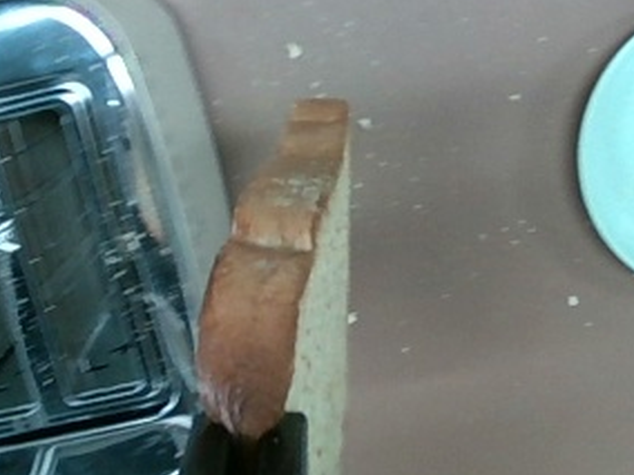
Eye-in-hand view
Query: How far is it from the slice at pixel column 291, row 293 over to the point at column 260, row 83, in meters? No need to be exact. Format: JSON
Result: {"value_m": 0.41}
Query: Which is closer: the point at column 563, row 351, the slice at pixel column 291, row 293? Format: JSON
Result: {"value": "slice at pixel column 291, row 293"}
Query: Say the depth of the point at column 423, row 355. Measure in meters. No need to be exact. Format: JSON
Result: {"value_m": 0.60}
